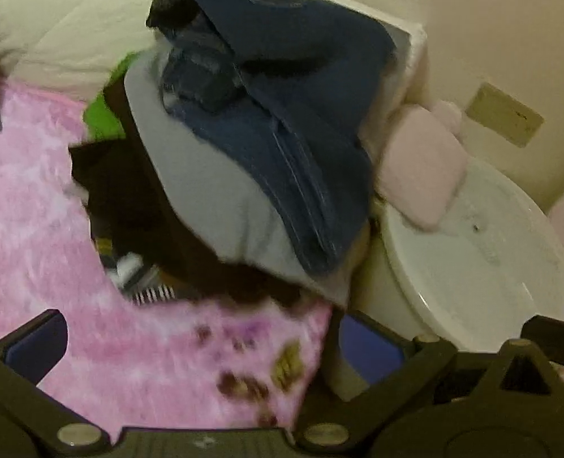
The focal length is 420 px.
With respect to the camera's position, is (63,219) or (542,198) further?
(542,198)

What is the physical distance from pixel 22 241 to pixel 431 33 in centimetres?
74.9

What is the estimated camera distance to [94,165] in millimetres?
475

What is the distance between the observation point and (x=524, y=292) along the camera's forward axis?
0.706m

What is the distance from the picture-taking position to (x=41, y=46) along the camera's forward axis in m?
0.625

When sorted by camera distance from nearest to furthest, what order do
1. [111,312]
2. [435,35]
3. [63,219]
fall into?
1. [111,312]
2. [63,219]
3. [435,35]

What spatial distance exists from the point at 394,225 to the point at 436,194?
10.4 cm

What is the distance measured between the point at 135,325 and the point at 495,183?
769 millimetres

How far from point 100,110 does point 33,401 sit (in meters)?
0.562

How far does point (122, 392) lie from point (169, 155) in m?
0.259

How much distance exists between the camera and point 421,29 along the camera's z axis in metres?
0.661

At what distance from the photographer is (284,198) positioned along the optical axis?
1.466 ft

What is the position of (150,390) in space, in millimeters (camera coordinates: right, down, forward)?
(-134, 173, 411)

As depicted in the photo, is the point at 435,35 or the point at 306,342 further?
the point at 435,35

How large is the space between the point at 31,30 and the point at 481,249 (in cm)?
92.8

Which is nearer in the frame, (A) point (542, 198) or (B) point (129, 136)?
(B) point (129, 136)

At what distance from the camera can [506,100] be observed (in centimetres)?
74.2

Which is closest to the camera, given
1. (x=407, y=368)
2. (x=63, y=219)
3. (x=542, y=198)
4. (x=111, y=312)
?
(x=407, y=368)

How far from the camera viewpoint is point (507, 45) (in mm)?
654

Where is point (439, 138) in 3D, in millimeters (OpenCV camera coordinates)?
(300, -163, 745)

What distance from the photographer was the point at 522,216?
808 mm

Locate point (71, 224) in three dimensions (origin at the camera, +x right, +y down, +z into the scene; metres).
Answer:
(-0.278, -0.005, 0.514)

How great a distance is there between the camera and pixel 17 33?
60.5 cm
